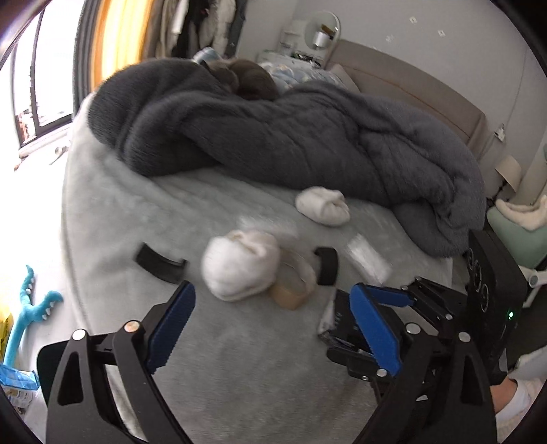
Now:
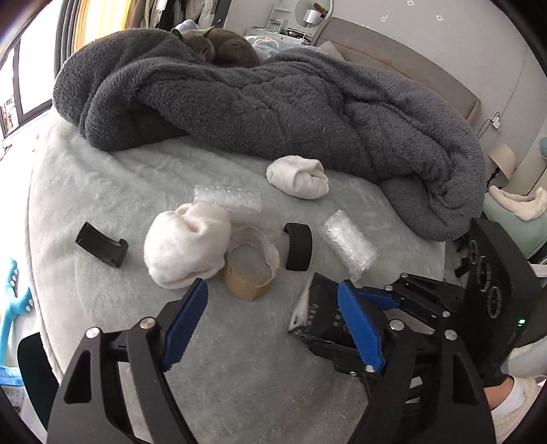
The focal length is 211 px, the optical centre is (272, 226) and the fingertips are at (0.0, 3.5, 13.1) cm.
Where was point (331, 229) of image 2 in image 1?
[353, 250]
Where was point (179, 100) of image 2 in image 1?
[219, 136]
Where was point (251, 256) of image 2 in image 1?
[289, 274]
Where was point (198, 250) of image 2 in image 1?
[259, 269]
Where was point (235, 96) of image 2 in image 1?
[266, 132]
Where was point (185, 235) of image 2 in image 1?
[248, 256]
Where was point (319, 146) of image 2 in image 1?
[339, 177]
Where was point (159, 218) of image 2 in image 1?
[217, 242]
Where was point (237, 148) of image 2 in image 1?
[268, 179]
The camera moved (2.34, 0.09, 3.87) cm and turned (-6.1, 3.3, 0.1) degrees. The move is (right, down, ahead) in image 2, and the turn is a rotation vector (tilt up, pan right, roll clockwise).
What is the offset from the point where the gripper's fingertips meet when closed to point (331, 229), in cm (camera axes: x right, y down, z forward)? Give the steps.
In image 1: (353, 250)
Lens distortion: small
With the camera's turn undone = (353, 250) rotated by (6.1, -3.3, -0.1) degrees = (339, 227)
Disparity in x = 339 − 331 = 8 px, too small to triangulate
Depth ≈ 19.9 cm
Right of the camera = (x − centre x) × depth / focal length = (331 − 272) × 19.9 / 211 = 5.6 cm
Down from the camera = (y − centre y) × depth / focal length = (229 − 226) × 19.9 / 211 = 0.3 cm
From the fingertips = (right, down, depth) − fingertips = (5.6, 0.3, 19.9) − (0.0, 3.5, 13.1) = (5.6, -3.2, 6.8) cm
Would the fingertips close on that exact spot? no
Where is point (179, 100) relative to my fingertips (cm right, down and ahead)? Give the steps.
In image 1: (219, 136)
Lens distortion: too large to triangulate
Depth ≈ 19.1 cm
Right of the camera ≈ -10.5 cm
Down from the camera ≈ -14.3 cm
From the fingertips = (right, down, depth) − fingertips = (-10.5, -14.3, 19.1) − (0.0, 3.5, 13.1) = (-10.5, -17.8, 6.0) cm
Would the fingertips close on that exact spot? no
